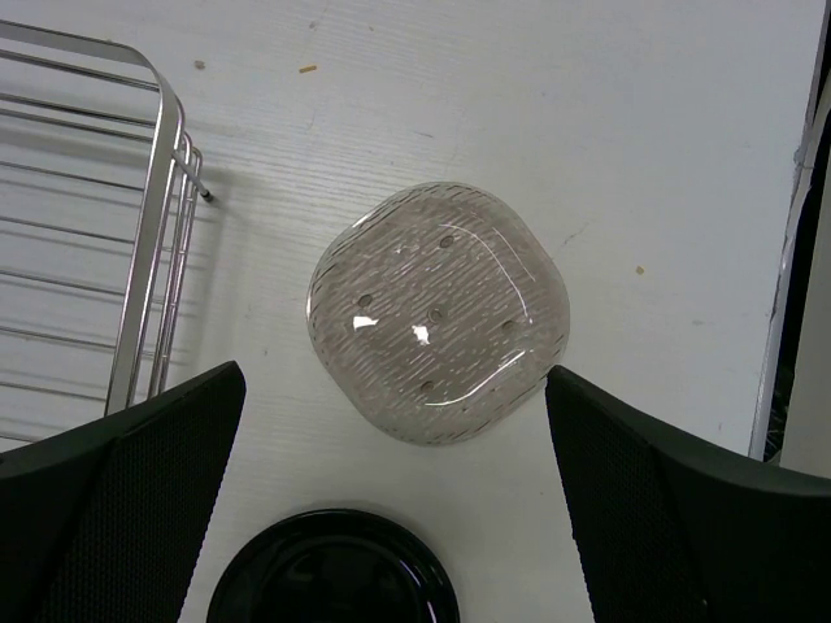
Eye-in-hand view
- Lateral offset, tool tip to the translucent speckled plate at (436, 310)? Report lengths in millimetres. Answer in JSON. Use signs: + is left.
- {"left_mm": -19}
- how much further does the gripper need to advance to be level with the translucent speckled plate
Report lengths in millimetres. Answer in JSON.
- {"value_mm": 123}
